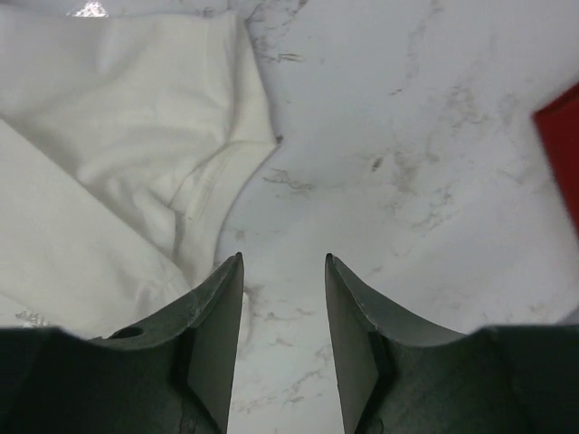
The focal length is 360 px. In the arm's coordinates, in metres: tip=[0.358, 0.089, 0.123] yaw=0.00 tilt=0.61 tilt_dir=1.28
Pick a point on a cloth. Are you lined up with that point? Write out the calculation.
Cloth: at (109, 136)
Where the gripper would land, going straight down: (252, 199)
Error right in the image ~ -0.094 m
Error up in the image ~ 0.049 m
Image right, in the arm's axes = (cos(yaw), sin(yaw)) = (cos(0.00), sin(0.00)) = (1.000, 0.000)
Image up, in the arm's axes = (-sin(yaw), cos(yaw)) = (0.000, 1.000)
Move = error right * image right + error up * image up = -0.094 * (1.000, 0.000) + 0.049 * (0.000, 1.000) = (-0.094, 0.049) m
Target = tip + move = (0.358, 0.089) + (-0.094, 0.049) = (0.264, 0.138) m
Distance to move = sqrt((-0.094)**2 + 0.049**2) = 0.106 m
Lined up (within 0.02 m)? 0.106 >= 0.02, so no
